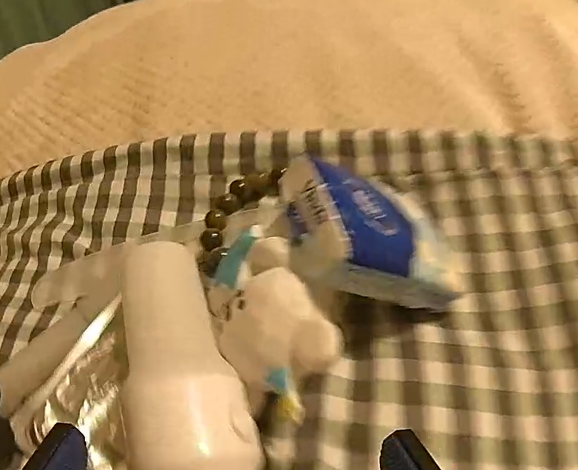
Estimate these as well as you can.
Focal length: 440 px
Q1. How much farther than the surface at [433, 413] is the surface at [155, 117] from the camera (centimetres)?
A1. ~13.7 cm.

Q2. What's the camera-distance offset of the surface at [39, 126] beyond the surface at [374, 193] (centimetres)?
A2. ~15.1 cm.

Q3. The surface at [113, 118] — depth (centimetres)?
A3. ~27.1 cm.

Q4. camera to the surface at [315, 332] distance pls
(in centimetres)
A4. ~11.9 cm.

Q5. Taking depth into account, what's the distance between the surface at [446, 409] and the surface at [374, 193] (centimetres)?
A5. ~7.4 cm.

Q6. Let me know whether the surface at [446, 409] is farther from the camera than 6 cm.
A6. Yes.

